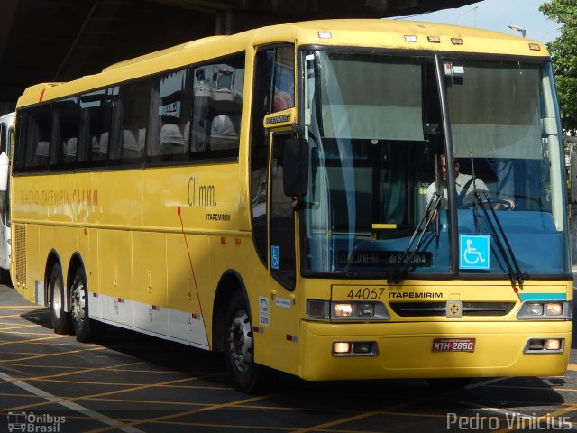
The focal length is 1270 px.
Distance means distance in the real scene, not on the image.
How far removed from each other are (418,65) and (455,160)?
86 cm

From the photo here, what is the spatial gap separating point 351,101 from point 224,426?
110 inches

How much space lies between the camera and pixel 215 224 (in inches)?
476

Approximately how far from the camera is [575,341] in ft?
54.5

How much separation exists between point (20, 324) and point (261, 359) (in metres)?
8.46

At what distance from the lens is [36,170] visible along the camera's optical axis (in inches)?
736

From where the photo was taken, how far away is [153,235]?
13836mm

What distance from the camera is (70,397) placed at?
11.3m

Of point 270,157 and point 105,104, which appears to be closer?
point 270,157

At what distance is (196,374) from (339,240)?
12.0 feet

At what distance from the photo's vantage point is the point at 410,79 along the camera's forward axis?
10.5 metres

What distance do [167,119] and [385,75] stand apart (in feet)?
12.2

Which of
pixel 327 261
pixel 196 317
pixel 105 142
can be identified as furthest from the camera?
pixel 105 142

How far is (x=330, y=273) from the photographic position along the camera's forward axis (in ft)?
32.9

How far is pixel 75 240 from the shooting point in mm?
16750

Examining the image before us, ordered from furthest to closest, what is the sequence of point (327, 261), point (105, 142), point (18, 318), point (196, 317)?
point (18, 318), point (105, 142), point (196, 317), point (327, 261)

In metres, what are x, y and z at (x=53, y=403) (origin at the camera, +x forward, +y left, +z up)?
(10.93, 2.02, -1.61)

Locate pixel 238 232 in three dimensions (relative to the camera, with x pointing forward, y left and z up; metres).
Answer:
(11.53, 0.45, -0.14)

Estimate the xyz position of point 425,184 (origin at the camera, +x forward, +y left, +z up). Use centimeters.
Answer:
(1038, -112, 26)

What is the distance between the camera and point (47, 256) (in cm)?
1792

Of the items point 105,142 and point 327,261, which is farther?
point 105,142

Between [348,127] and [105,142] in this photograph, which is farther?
[105,142]

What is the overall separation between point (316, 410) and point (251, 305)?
1186 mm
